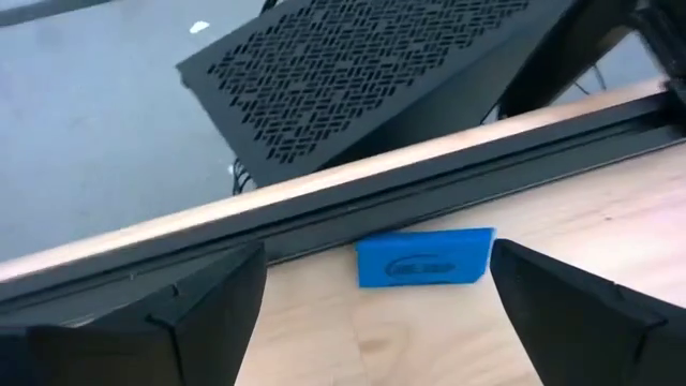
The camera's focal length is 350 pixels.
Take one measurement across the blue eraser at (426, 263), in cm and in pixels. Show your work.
Actual size ≈ 2.1 cm
Opposite edges: (425, 231), (427, 284)
Size in the image = sqrt((427 - 425)^2 + (284 - 231)^2) = 53 px
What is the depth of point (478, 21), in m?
0.51
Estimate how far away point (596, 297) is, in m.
0.07
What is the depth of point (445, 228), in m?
0.14
